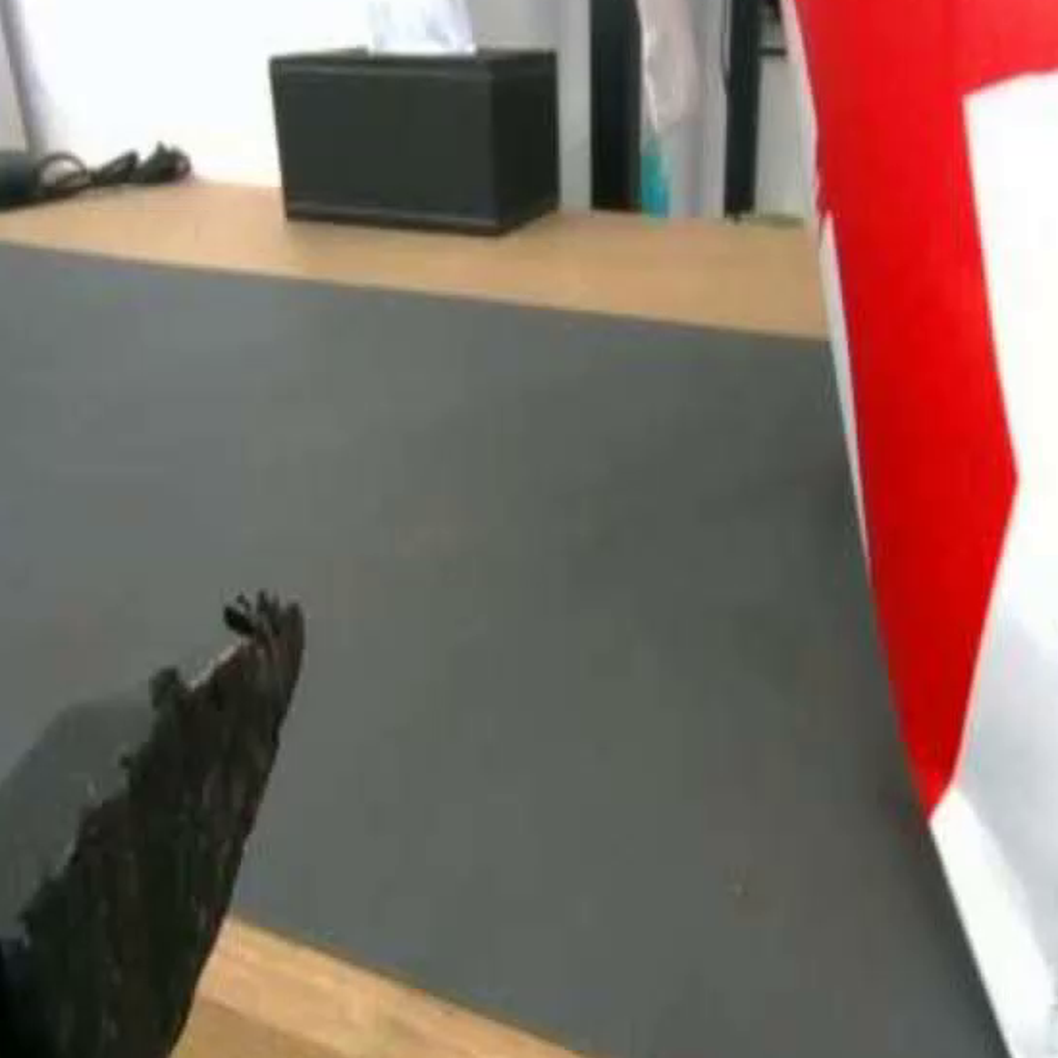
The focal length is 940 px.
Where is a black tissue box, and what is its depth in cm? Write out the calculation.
Location: (390, 139)
Opposite edges: (278, 141), (557, 141)
Apparent size = 557 − 278 = 279 px
Actual size ≈ 22.9 cm
Depth = focal length × actual size / apparent size = 940 × 22.9 / 279 = 77.2 cm
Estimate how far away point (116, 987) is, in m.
0.086
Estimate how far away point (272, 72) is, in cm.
74.6
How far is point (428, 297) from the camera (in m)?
0.597
